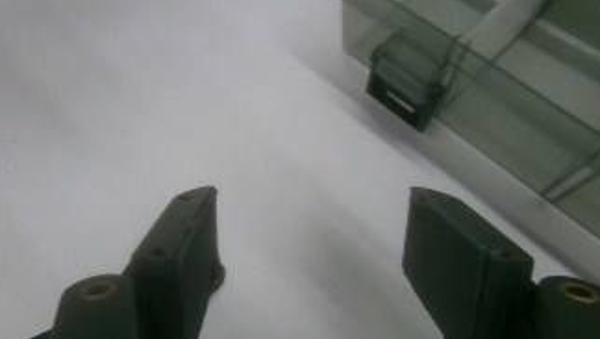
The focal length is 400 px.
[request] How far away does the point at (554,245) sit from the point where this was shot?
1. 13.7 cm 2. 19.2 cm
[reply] 1.
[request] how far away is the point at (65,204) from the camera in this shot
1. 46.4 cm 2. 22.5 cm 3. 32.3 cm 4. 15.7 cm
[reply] 4.
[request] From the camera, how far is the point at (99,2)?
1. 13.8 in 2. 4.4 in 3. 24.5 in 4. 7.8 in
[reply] 4.
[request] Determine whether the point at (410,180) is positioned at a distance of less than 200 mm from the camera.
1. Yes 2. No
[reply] 1.
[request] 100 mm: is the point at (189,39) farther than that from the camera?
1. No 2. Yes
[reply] 2.
